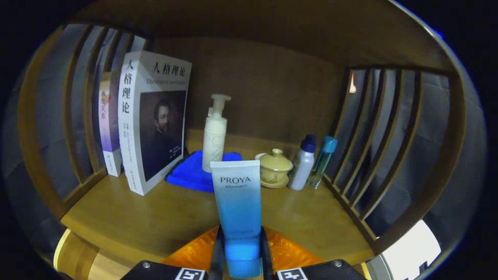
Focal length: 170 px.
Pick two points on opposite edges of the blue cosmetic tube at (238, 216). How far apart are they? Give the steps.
Real size ≈ 3.2 cm
Opposite edges: (219, 217), (261, 215)
Size in pixels = √((261 − 219)² + (217 − 215)²) = 42 px
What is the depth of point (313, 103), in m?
0.38
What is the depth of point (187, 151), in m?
0.42
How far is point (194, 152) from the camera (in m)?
0.41
